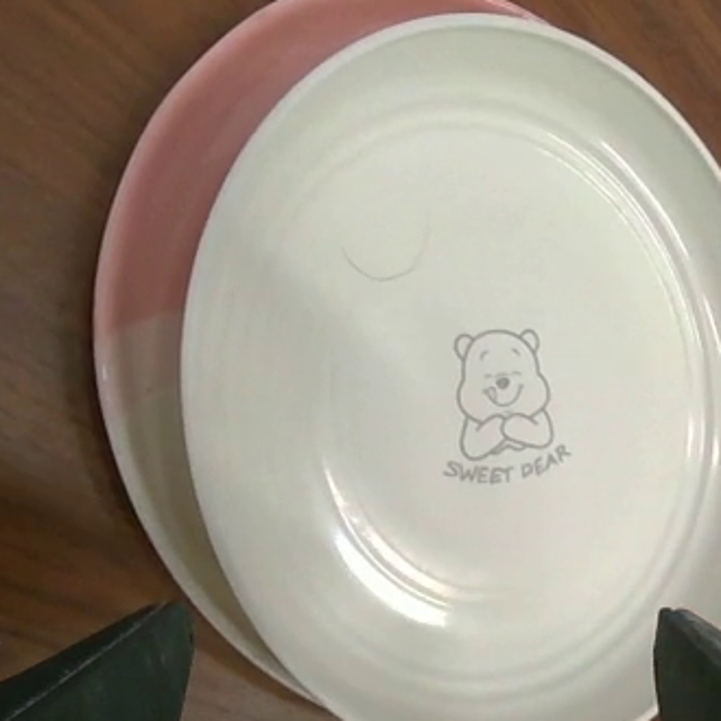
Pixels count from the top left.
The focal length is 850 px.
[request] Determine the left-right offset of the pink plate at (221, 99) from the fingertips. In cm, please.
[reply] It's 4.9 cm to the left.
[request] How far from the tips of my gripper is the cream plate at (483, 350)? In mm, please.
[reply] That's about 115 mm.
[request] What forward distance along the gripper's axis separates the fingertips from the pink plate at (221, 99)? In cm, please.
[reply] That'd be 12.2 cm.
